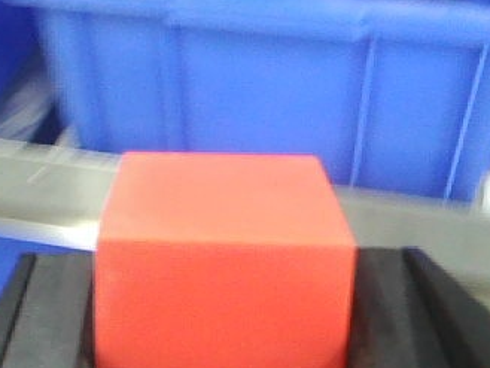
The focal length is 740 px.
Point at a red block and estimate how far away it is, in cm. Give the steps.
Position in the image: (225, 261)
Endpoints: (96, 303), (349, 309)
Size in pixels = √((349 - 96)² + (309 - 303)²) = 253 px
Physical size ≈ 3.6 cm
Depth = focal length · physical size / size in pixels = 740 · 3.6 / 253 = 10.5 cm
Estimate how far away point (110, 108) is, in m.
0.555
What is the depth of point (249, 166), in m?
0.133
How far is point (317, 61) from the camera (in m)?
0.492
